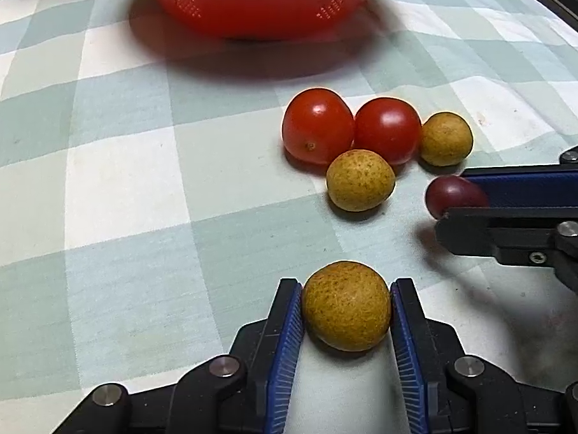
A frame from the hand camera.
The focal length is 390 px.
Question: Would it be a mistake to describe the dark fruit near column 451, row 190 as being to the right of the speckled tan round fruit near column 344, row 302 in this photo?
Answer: no

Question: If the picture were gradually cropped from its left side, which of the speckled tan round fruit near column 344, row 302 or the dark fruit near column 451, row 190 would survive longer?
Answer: the dark fruit

